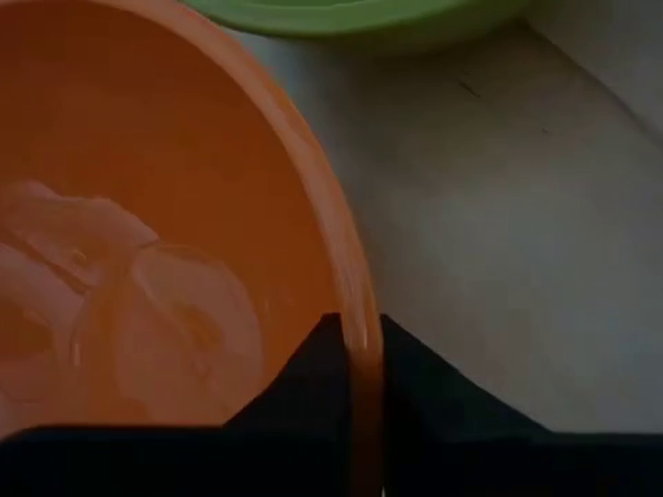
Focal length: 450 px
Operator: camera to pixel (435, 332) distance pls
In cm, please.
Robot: Roughly 16.2 cm
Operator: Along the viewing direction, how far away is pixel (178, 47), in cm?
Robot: Roughly 11.3 cm
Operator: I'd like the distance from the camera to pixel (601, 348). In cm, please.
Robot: Roughly 14.4 cm
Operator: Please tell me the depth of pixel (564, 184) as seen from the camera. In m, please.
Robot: Roughly 0.154 m
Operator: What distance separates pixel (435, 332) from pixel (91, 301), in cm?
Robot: Roughly 12.5 cm
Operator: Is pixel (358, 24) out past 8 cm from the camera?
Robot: Yep
